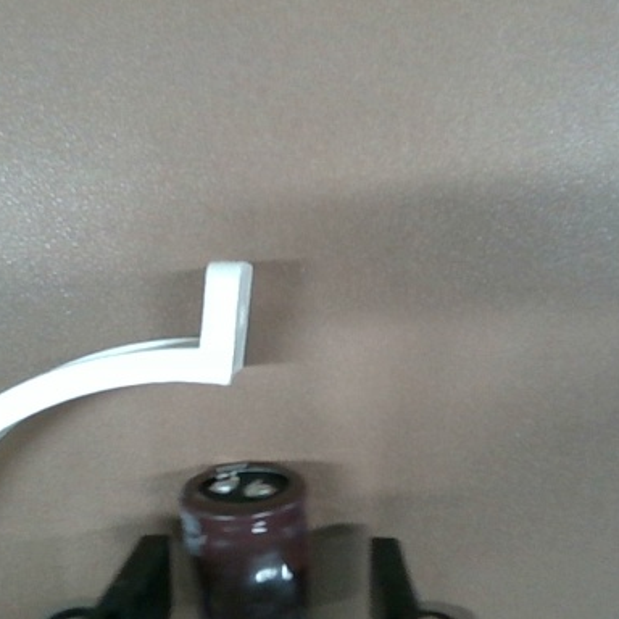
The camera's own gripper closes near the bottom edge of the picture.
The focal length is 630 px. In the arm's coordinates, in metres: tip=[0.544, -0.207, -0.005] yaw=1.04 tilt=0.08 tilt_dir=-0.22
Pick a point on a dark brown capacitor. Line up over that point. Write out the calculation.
Dark brown capacitor: pixel (250, 590)
Where the gripper would land: (267, 591)
Error right in the picture ≈ -0.002 m
Error up in the picture ≈ 0.016 m
Picture right, in the arm's axes = (cos(yaw), sin(yaw)) = (cos(1.04), sin(1.04)) = (0.506, 0.862)
Picture up, in the arm's axes = (-sin(yaw), cos(yaw)) = (-0.862, 0.506)
Move = error right * picture right + error up * picture up = -0.002 * (0.506, 0.862) + 0.016 * (-0.862, 0.506) = (-0.015, 0.006) m
Target = tip + move = (0.544, -0.207) + (-0.015, 0.006) = (0.529, -0.201) m
Length of the move = sqrt((-0.015)^2 + 0.006^2) = 0.016 m
Lined up to begin with (within 0.02 m)? 0.016 < 0.02, so yes
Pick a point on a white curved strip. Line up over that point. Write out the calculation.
White curved strip: pixel (28, 405)
Where the gripper would land: (267, 591)
Error right in the picture ≈ -0.047 m
Error up in the picture ≈ 0.058 m
Picture right, in the arm's axes = (cos(yaw), sin(yaw)) = (cos(1.04), sin(1.04)) = (0.506, 0.862)
Picture up, in the arm's axes = (-sin(yaw), cos(yaw)) = (-0.862, 0.506)
Move = error right * picture right + error up * picture up = -0.047 * (0.506, 0.862) + 0.058 * (-0.862, 0.506) = (-0.074, -0.011) m
Target = tip + move = (0.544, -0.207) + (-0.074, -0.011) = (0.470, -0.218) m
Length of the move = sqrt((-0.074)^2 + (-0.011)^2) = 0.075 m
Lined up to begin with (within 0.02 m)? 0.075 >= 0.02, so no
